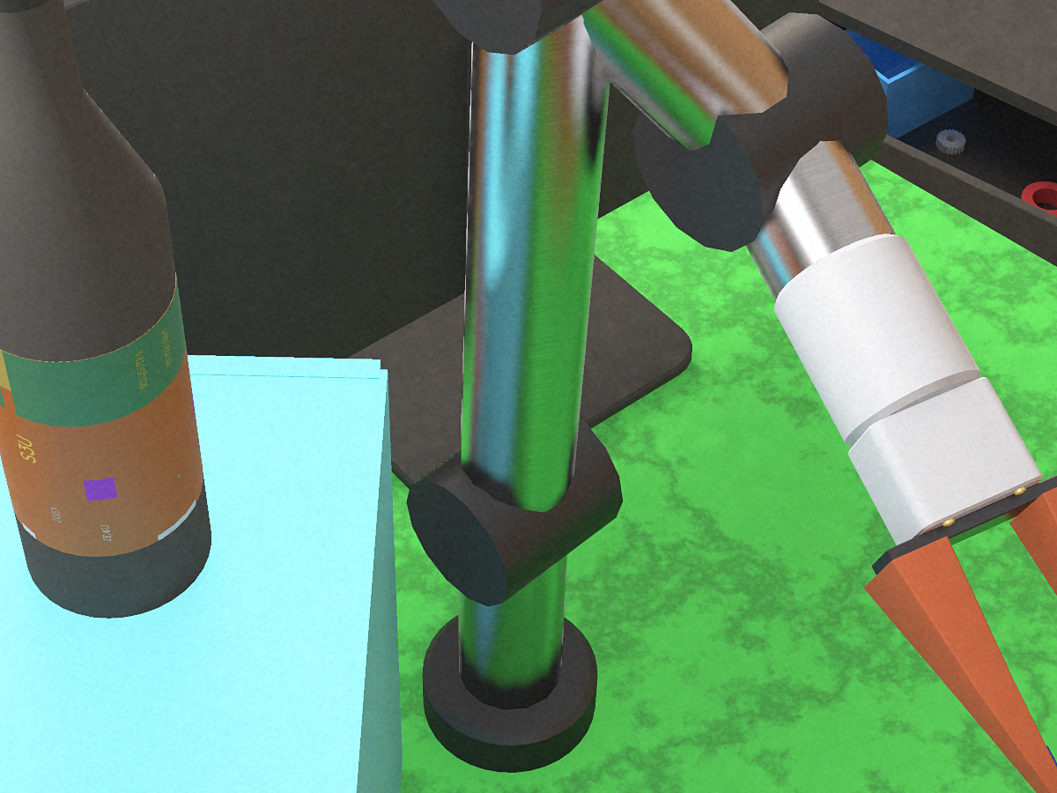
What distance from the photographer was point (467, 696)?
46.33 inches

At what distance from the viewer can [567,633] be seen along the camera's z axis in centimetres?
120.7

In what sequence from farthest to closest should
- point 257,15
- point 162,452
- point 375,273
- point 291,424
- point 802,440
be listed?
point 802,440
point 375,273
point 257,15
point 291,424
point 162,452

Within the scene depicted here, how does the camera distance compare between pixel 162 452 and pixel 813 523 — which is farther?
pixel 813 523

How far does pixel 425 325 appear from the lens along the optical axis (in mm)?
1402

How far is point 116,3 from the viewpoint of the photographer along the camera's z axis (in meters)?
0.998

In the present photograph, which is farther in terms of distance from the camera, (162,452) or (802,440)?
(802,440)

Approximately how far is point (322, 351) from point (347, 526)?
1.229 feet

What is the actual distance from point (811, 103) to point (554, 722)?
0.421 meters

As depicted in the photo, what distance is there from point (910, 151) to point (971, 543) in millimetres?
827

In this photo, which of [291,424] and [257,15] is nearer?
[291,424]

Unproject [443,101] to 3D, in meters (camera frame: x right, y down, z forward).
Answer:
(-0.047, -0.164, 1.197)

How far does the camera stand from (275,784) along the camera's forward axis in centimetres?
81.4

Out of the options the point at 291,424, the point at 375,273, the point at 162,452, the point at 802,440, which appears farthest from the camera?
the point at 802,440

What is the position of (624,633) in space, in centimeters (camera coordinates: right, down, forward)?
(5.6, 13.8, 125.1)

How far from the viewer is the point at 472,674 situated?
1163 millimetres

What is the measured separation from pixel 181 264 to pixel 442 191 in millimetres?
180

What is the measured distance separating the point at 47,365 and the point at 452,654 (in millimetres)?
484

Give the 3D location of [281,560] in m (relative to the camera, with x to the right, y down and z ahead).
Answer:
(-0.102, 0.068, 0.886)

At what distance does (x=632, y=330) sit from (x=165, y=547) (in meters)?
0.603

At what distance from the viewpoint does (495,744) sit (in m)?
1.162

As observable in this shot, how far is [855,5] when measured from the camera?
2.180 m

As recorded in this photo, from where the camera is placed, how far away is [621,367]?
4.528 ft
